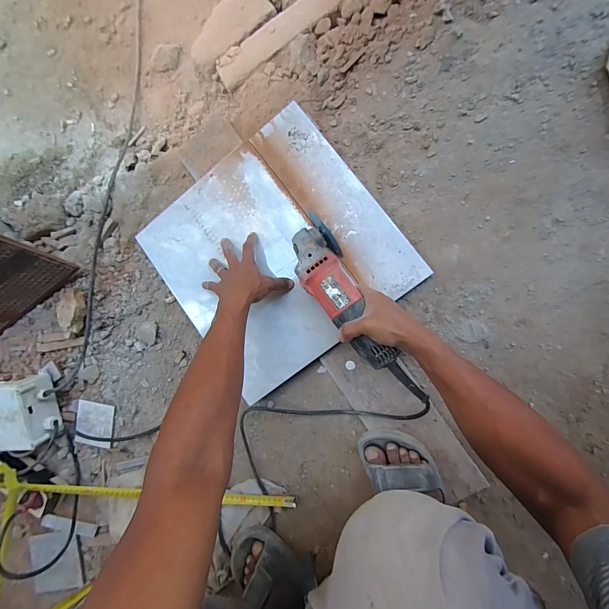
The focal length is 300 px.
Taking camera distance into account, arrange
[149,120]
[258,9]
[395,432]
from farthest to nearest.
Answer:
[149,120], [258,9], [395,432]

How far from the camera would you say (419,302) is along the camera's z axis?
0.523 m

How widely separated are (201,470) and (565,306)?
0.569 meters

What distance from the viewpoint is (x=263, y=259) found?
0.540 meters

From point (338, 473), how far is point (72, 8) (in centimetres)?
134.7

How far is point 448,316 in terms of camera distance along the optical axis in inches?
20.28

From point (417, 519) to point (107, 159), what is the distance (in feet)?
3.201

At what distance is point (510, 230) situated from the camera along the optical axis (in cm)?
49.4

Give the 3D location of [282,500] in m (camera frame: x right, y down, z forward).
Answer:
(-0.041, 0.370, 0.563)

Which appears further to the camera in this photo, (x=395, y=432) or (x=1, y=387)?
(x=1, y=387)

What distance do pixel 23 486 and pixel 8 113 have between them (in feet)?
3.196

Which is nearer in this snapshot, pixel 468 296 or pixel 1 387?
pixel 468 296

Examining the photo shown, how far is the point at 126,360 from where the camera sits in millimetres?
621

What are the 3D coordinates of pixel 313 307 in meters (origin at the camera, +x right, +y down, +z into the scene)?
(0.015, 0.006, 0.523)

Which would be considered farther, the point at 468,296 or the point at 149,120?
the point at 149,120

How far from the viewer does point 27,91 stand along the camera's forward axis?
0.838 meters

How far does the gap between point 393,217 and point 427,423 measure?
360 millimetres

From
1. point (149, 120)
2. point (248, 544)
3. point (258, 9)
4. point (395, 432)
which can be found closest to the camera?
point (395, 432)

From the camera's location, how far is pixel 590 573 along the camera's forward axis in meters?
0.208

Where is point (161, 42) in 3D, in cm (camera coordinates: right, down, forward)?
(-35.8, -65.5, 74.8)

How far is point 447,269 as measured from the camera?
1.676ft

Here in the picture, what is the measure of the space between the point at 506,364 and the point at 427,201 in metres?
0.306

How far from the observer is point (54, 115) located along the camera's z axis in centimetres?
82.3
